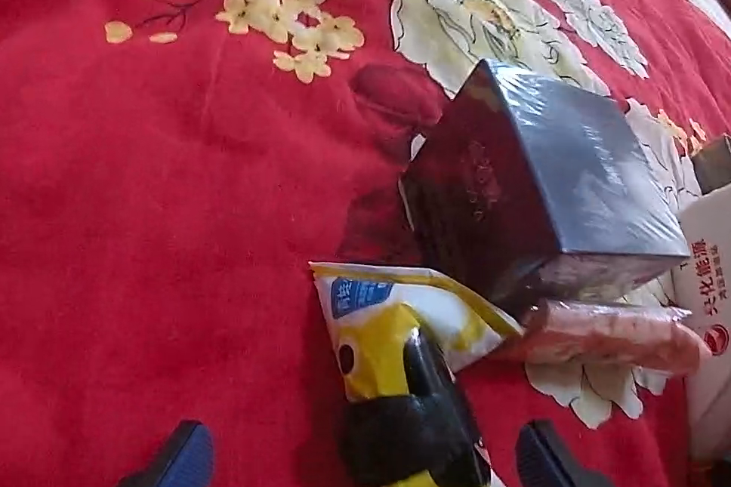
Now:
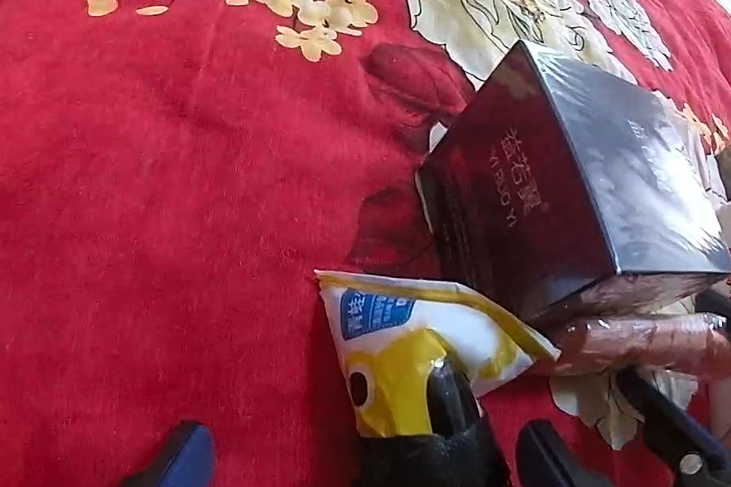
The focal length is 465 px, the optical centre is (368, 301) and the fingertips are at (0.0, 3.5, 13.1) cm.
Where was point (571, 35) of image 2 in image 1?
[546, 50]
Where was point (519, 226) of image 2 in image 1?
[485, 220]
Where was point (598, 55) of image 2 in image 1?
[572, 67]
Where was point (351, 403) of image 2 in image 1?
[340, 372]
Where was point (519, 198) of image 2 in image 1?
[484, 195]
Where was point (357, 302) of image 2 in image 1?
[345, 287]
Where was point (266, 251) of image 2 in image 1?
[267, 245]
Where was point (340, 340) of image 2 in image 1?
[331, 319]
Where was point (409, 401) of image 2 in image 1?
[389, 366]
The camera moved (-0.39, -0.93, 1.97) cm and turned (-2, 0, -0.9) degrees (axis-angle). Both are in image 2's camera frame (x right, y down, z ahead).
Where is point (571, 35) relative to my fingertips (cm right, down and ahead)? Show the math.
Same point in image 1: (546, 50)
Lens distortion: too large to triangulate
Depth by eye ≈ 21.8 cm
Right of the camera ≈ 11.7 cm
Down from the camera ≈ -15.4 cm
From the fingertips = (right, down, depth) − fingertips = (11.7, -15.4, 21.8) − (0.0, 3.5, 13.1) = (11.7, -18.9, 8.7) cm
Is that point where the fingertips would close? no
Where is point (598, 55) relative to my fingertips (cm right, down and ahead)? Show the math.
Same point in image 1: (572, 67)
Lens distortion: too large to triangulate
Depth by eye ≈ 22.3 cm
Right of the camera ≈ 13.6 cm
Down from the camera ≈ -14.6 cm
From the fingertips = (right, down, depth) − fingertips = (13.6, -14.6, 22.3) − (0.0, 3.5, 13.1) = (13.6, -18.1, 9.2) cm
Is that point where the fingertips would close? no
